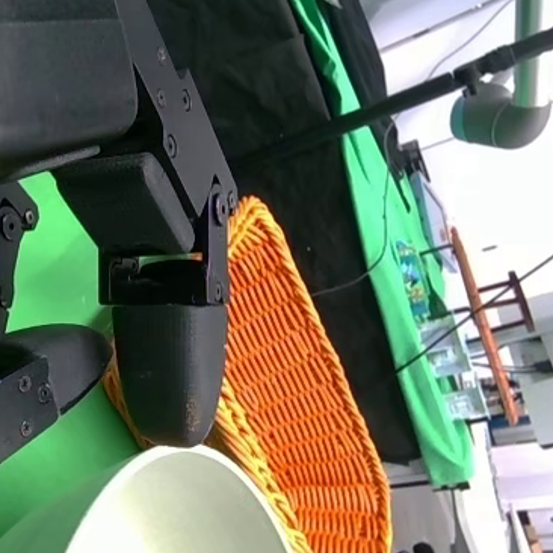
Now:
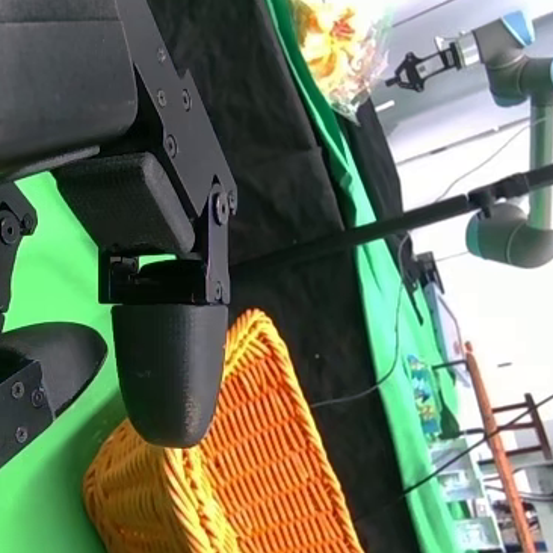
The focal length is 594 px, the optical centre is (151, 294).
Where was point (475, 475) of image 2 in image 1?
[462, 350]
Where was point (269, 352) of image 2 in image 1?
[266, 238]
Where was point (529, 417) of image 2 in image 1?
[512, 293]
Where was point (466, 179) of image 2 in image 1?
[450, 58]
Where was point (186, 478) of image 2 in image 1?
hidden
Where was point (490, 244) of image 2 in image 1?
[475, 125]
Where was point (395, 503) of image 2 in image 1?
[387, 382]
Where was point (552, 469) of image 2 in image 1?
[534, 342]
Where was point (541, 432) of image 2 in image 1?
[524, 306]
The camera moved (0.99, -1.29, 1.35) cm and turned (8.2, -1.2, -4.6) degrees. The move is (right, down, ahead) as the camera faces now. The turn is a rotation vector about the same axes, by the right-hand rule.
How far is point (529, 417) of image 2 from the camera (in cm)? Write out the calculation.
Match in image 1: (512, 293)
Lens distortion: too large to triangulate
Depth ≈ 112.5 cm
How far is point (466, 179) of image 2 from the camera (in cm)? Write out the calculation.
Match in image 1: (450, 58)
Lens distortion: small
Corrected for the turn = (450, 58) rotated by (-8.2, 1.2, 4.6) degrees = (467, 174)
Disparity in y = 174 - 179 = -5 px, too small to triangulate
Depth ≈ 168.4 cm
